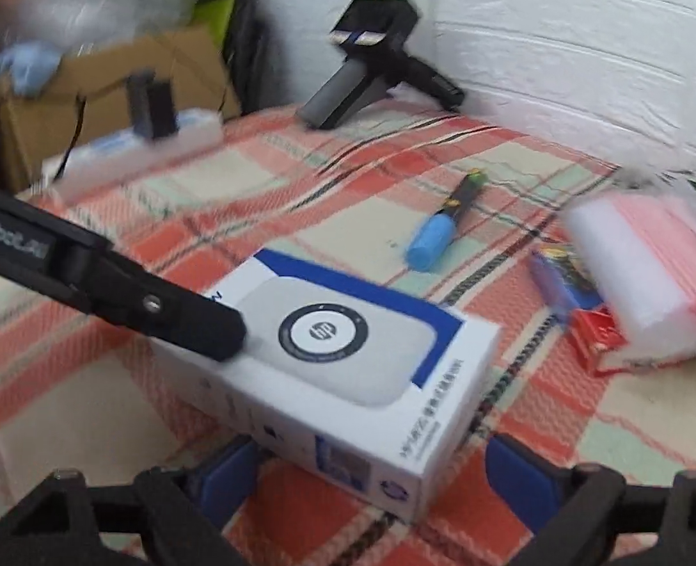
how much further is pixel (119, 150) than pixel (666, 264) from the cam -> 8.4 inches
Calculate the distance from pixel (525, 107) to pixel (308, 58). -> 14.9 inches
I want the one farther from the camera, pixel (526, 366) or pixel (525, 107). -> pixel (525, 107)
